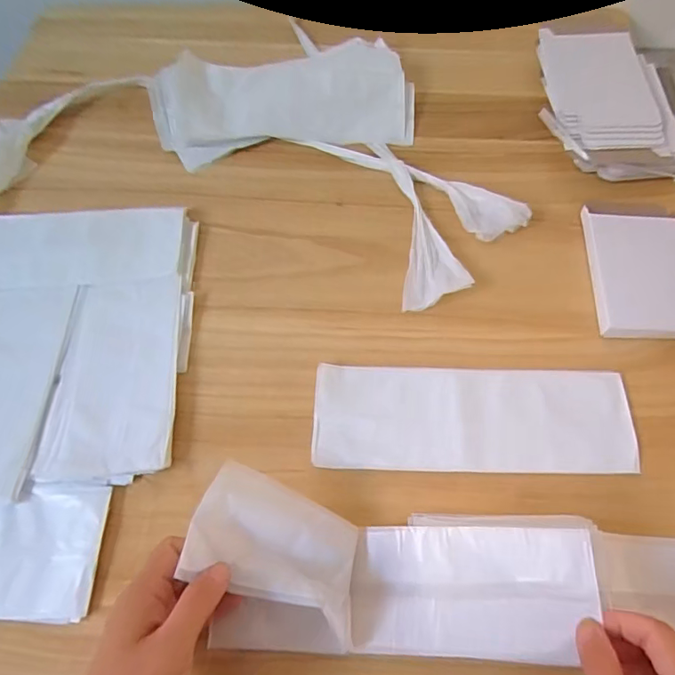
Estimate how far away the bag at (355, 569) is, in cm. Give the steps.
Opposite edges: (184, 540), (600, 619)
True size ≈ 27.3 cm
Apparent size = √((600 − 184)² + (619 − 540)²) = 423 px
Focal length ≈ 500 px
Depth = focal length × true size / apparent size = 500 × 27.3 / 423 = 32.3 cm
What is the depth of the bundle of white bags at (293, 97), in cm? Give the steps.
Opposite edges: (152, 116), (405, 82)
True size ≈ 28.0 cm
Apparent size = √((405 − 152)² + (116 − 82)²) = 255 px
Depth = focal length × true size / apparent size = 500 × 28.0 / 255 = 54.9 cm
